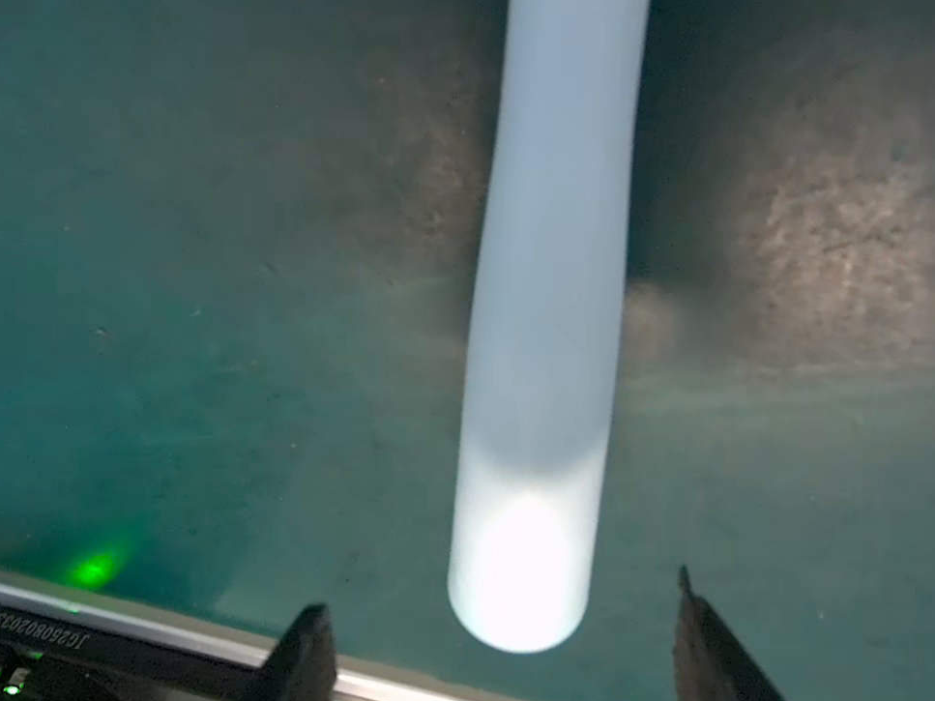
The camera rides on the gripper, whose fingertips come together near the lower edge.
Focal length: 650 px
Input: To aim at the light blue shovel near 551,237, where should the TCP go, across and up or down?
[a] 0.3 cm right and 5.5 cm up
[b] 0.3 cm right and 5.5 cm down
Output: [a] 0.3 cm right and 5.5 cm up
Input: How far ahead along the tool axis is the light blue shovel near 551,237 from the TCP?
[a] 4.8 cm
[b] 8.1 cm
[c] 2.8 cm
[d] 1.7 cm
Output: [d] 1.7 cm
